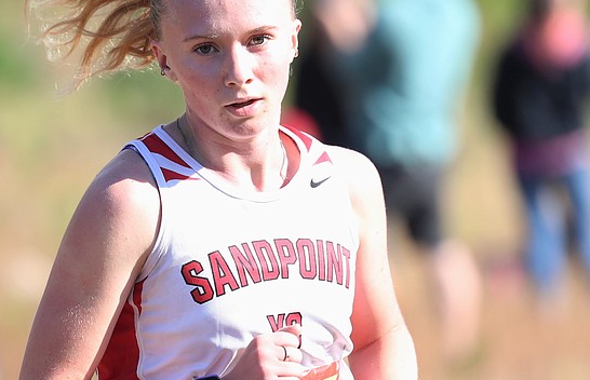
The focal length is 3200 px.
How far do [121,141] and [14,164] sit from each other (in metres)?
4.26

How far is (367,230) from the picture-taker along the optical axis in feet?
18.3

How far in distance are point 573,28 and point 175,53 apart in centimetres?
1215

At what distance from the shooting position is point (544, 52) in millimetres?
17181

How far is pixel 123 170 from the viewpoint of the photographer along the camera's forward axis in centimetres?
517

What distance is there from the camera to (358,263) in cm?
560

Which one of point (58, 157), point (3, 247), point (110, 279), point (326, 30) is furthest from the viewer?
point (58, 157)

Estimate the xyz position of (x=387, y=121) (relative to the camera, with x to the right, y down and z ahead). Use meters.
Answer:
(0.42, -0.31, 14.69)

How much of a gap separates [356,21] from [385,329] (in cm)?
961

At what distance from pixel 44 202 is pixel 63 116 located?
11.2 m

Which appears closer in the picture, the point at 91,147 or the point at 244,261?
the point at 244,261

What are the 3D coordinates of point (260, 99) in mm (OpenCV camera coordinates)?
(-55, -146, 5184)

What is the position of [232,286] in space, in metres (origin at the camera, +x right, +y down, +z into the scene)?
(-0.10, 0.16, 5.14)

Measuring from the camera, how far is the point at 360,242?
219 inches

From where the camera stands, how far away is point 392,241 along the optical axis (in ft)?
69.9

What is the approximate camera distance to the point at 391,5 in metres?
14.5

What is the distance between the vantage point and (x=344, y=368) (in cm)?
563

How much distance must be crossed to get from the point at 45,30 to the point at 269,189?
0.78 meters

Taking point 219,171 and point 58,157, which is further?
point 58,157

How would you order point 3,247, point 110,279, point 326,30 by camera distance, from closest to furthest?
point 110,279 < point 326,30 < point 3,247

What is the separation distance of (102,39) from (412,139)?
29.3ft

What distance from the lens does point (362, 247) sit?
558 centimetres

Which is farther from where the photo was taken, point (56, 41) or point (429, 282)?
point (429, 282)
